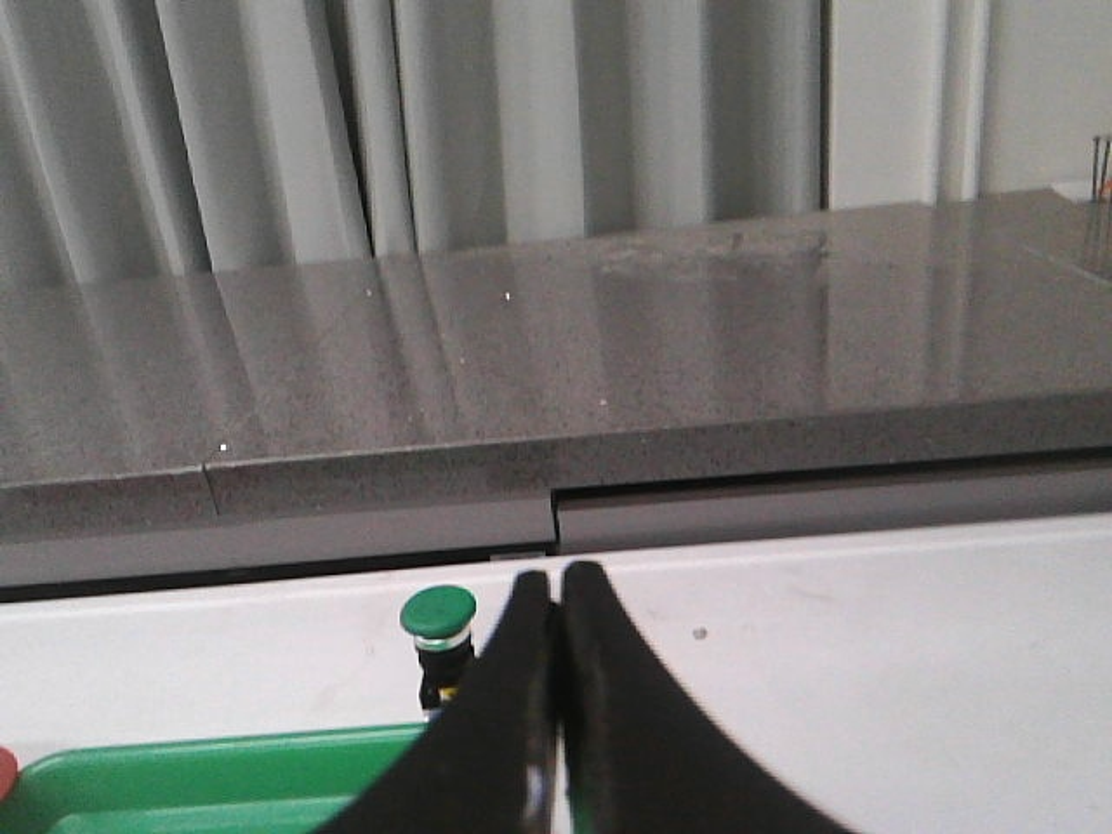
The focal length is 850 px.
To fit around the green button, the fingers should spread 1.4 in.
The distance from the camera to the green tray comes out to 16.7 in.
